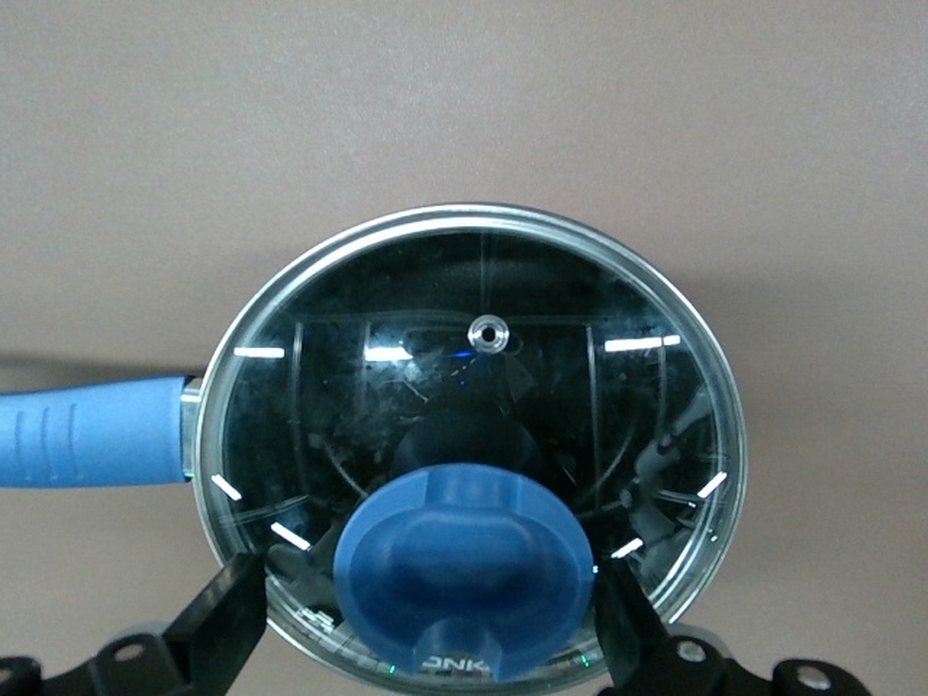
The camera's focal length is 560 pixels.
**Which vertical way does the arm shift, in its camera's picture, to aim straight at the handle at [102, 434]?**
Up.

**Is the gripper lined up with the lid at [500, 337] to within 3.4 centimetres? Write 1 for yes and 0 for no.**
0

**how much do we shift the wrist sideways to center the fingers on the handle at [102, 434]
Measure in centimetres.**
10.9 centimetres left.

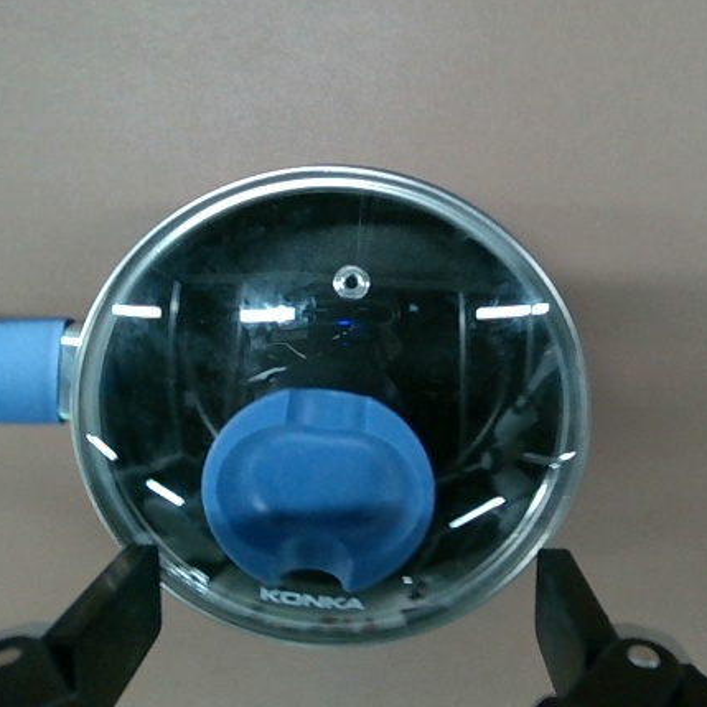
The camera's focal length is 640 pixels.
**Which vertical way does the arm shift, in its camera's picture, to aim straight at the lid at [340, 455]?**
Up.

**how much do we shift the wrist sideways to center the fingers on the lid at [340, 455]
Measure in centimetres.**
0.3 centimetres left.

